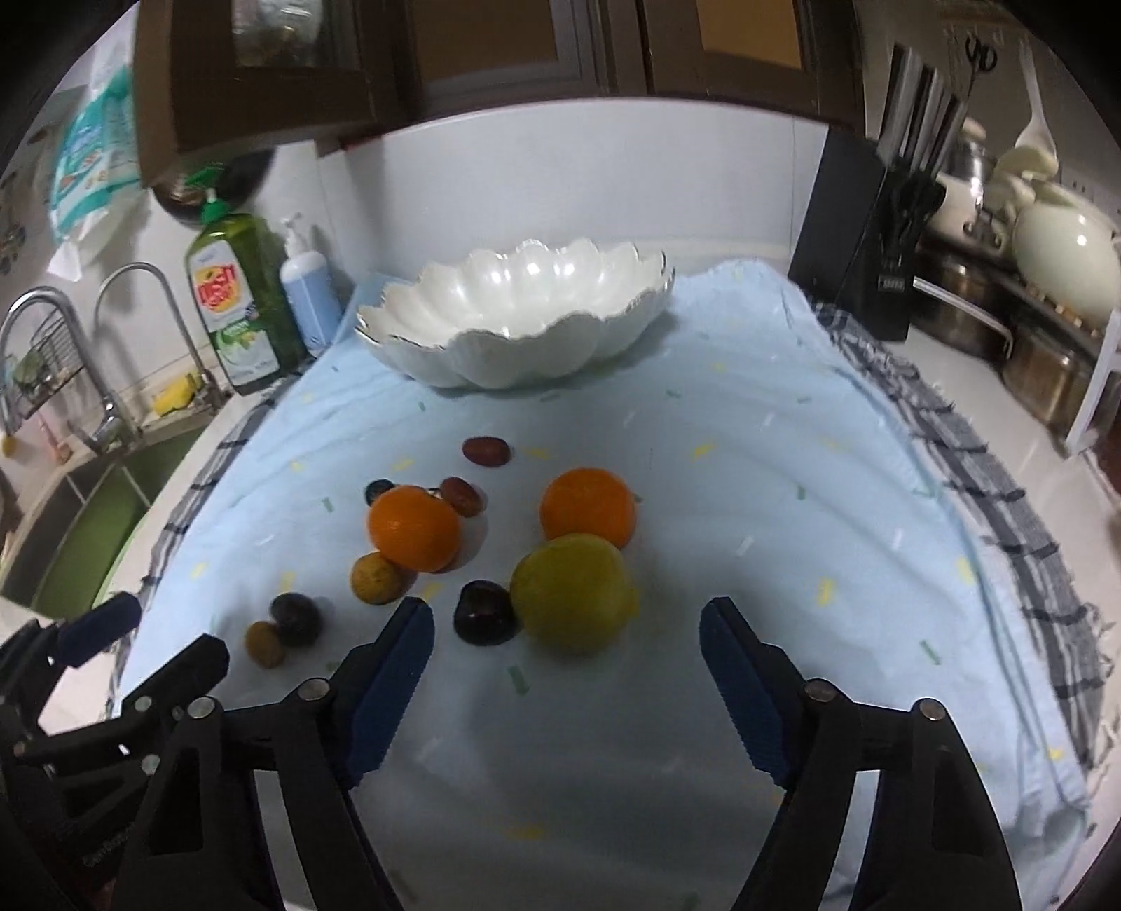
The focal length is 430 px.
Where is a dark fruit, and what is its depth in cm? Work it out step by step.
Location: (484, 618)
Opposite edges: (486, 580), (486, 645)
Span in the image = 645 − 580 = 65 px
Physical span ≈ 2.8 cm
Depth = focal length × physical span / span in the image = 430 × 2.8 / 65 = 18.5 cm
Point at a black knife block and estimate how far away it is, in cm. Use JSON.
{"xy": [866, 216], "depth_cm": 28.7}
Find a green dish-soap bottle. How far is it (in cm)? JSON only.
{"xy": [235, 257], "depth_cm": 32.4}
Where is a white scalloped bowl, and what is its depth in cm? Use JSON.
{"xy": [531, 314], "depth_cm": 43.4}
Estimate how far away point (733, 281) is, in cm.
44.3
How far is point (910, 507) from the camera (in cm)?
19.8
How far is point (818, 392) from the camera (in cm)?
29.1
